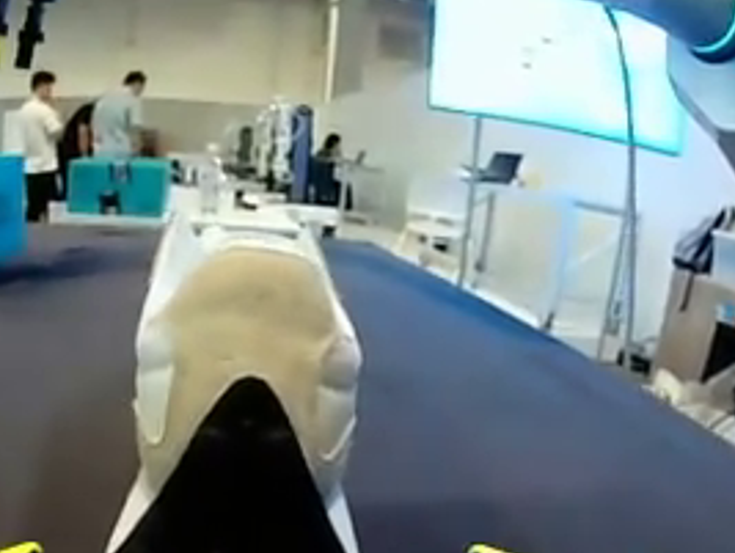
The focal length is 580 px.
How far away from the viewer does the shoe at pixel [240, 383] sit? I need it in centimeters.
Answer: 15.6 centimeters.
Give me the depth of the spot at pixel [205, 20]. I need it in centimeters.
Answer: 659.1 centimeters.
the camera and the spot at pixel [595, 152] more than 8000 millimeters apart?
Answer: Nope.
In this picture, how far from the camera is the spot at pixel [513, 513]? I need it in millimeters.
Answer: 263 millimeters.
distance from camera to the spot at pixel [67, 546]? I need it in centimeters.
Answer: 18.2 centimeters.
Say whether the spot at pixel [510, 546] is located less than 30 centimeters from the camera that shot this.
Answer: Yep.
